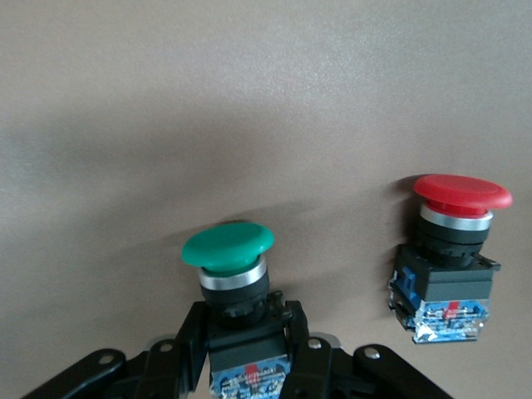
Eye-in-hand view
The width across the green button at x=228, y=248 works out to 3 centimeters.
